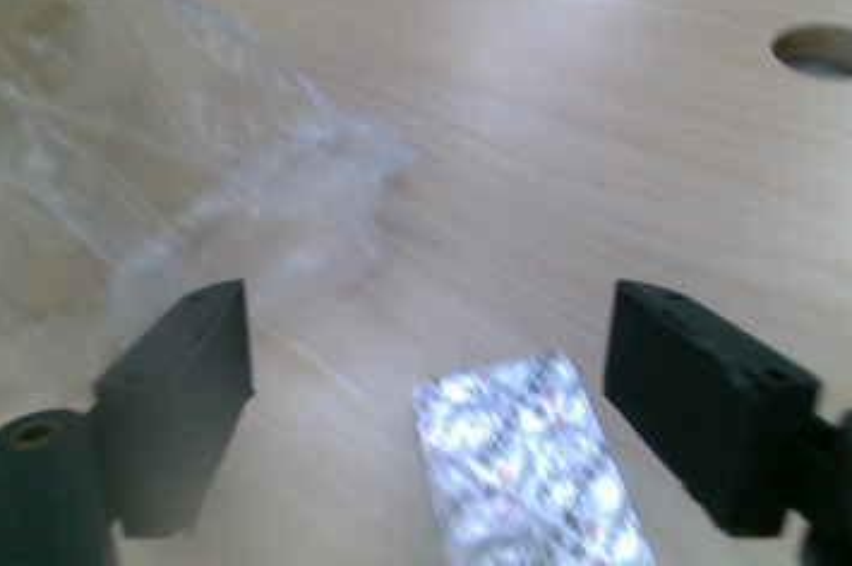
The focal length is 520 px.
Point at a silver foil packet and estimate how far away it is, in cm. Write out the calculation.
Position in the image: (529, 464)
Edges: (430, 494), (611, 457)
Apparent size = sqrt((611 - 430)^2 + (494 - 457)^2) = 185 px
Real size: about 5.8 cm
Distance = focal length * real size / apparent size = 520 * 5.8 / 185 = 16.3 cm
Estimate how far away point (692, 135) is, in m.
0.251
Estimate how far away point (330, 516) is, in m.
0.173
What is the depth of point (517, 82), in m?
0.294
